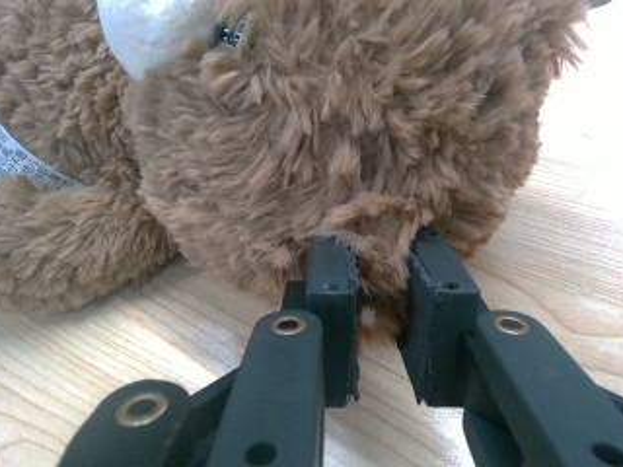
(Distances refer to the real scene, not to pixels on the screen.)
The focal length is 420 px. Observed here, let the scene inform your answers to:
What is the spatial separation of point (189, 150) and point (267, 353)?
65mm

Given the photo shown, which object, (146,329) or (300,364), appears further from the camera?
(146,329)

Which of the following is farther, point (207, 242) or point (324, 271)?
point (207, 242)

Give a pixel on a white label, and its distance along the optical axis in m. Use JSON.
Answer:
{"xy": [14, 154], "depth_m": 0.170}

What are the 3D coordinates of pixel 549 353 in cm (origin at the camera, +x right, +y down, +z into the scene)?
(3.5, 1.8, 6.0)

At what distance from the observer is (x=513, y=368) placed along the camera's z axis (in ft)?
0.186

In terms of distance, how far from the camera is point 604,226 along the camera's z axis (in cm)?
14.9

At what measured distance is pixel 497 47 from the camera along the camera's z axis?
8.5 centimetres

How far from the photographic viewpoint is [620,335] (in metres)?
0.120

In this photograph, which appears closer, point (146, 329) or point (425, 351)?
point (425, 351)

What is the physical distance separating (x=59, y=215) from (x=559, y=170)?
0.660 ft

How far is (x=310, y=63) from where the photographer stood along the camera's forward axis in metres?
0.088

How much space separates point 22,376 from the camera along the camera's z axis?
0.161 meters

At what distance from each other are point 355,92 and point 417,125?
1.5cm

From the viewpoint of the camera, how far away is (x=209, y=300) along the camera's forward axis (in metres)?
0.167

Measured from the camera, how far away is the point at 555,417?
48mm

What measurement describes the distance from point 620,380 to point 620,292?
0.031m

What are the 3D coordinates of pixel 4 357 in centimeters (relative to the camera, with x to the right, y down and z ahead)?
(-11.8, 4.8, 16.9)
